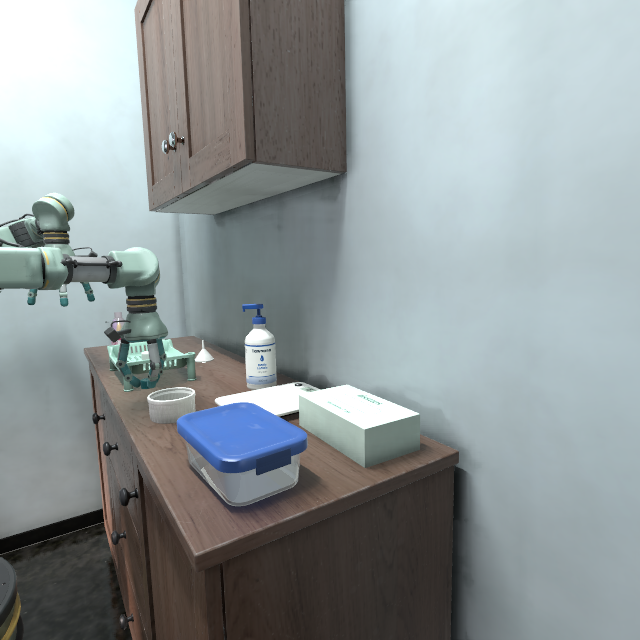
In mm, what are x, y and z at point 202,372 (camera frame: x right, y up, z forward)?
(-332, -148, 1190)

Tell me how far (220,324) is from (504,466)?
1166 mm

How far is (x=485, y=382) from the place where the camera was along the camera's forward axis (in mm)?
629

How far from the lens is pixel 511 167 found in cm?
56.4

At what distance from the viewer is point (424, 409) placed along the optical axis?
0.739 metres

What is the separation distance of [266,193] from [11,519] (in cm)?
165.3

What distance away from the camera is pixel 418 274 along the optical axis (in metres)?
0.721

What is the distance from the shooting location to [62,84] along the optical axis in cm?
161.4

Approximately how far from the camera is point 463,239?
639 mm

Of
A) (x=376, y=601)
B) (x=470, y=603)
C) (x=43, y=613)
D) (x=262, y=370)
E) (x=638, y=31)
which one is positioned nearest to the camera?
(x=638, y=31)

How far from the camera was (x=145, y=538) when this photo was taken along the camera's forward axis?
32.23 inches

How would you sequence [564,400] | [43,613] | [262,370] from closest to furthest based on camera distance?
[564,400] → [262,370] → [43,613]

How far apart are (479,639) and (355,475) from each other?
375 millimetres

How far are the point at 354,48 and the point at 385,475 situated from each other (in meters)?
0.768

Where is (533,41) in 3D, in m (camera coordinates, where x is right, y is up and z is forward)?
(0.266, 0.347, 0.525)

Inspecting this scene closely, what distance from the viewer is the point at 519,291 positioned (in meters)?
0.571

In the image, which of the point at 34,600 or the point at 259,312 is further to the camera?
the point at 34,600

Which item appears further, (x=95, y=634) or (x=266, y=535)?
(x=95, y=634)

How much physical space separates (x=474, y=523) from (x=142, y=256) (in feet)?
2.576

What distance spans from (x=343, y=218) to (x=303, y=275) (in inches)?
8.17

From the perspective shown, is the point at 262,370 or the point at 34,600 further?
the point at 34,600

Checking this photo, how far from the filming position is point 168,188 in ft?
3.857

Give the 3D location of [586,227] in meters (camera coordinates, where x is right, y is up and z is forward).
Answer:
(0.313, 0.108, 0.494)
